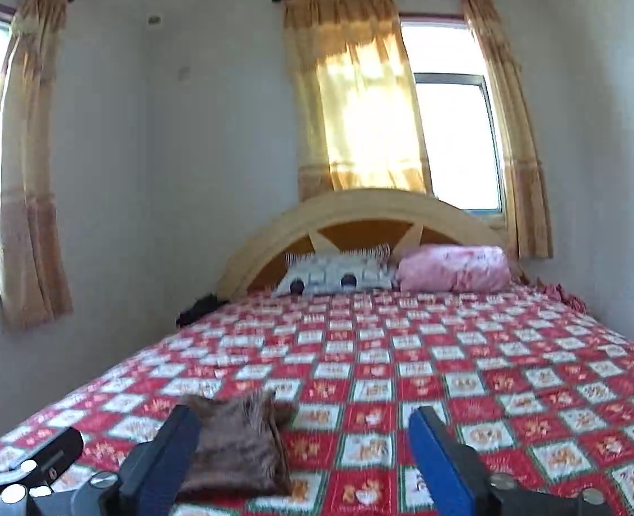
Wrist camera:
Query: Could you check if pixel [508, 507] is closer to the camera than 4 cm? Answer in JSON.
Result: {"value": false}
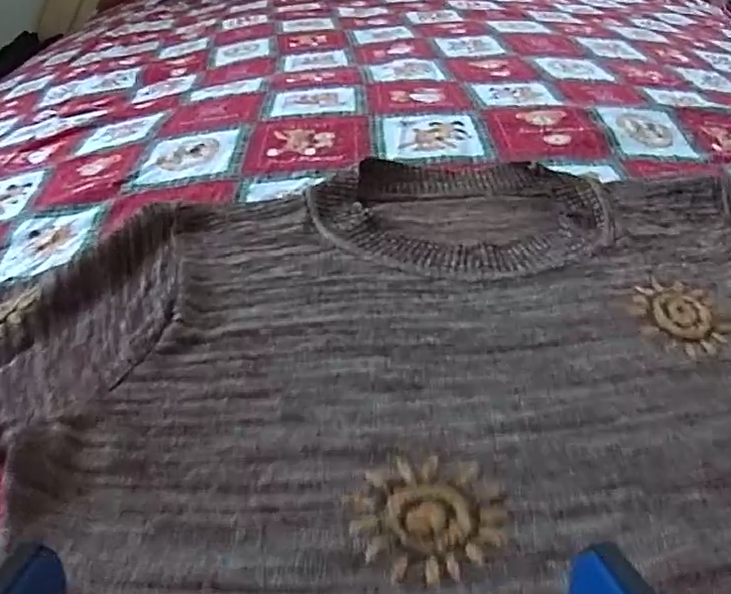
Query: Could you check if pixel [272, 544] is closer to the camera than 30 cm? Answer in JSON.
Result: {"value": true}
